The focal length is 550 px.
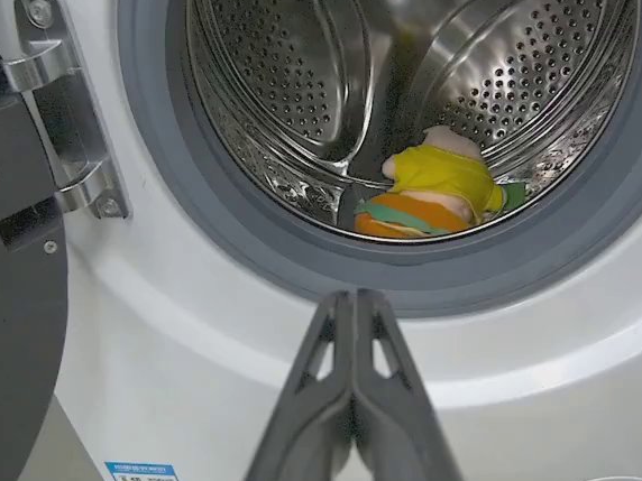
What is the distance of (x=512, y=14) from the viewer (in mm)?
626

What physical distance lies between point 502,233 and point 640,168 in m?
0.121

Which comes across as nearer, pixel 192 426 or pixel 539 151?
pixel 192 426

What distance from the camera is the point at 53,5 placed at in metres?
0.321

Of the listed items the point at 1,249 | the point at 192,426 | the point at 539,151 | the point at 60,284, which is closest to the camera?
the point at 1,249

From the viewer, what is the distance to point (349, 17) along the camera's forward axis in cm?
61.5

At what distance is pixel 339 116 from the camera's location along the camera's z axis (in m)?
0.636

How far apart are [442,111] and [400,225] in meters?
0.211

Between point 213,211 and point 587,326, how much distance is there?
0.285 m

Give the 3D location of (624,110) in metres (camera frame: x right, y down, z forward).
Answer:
(0.192, -0.083, 0.335)

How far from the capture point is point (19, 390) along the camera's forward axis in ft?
1.136

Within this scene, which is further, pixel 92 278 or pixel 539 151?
pixel 539 151

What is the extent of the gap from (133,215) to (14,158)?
96 mm

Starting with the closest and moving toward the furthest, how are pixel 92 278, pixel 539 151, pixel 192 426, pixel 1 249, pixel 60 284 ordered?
pixel 1 249, pixel 60 284, pixel 92 278, pixel 192 426, pixel 539 151

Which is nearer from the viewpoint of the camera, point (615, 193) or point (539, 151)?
point (615, 193)

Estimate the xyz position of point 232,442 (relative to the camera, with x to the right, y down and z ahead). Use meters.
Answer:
(-0.081, 0.186, 0.496)

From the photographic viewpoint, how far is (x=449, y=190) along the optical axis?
0.550 m

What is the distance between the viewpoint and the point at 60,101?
0.349 meters

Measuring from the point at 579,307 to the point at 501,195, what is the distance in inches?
8.49

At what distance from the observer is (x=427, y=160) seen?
563 mm

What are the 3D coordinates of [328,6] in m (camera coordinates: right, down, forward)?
(0.007, -0.250, 0.599)

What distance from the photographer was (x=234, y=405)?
0.466 meters

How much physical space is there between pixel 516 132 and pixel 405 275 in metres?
0.311
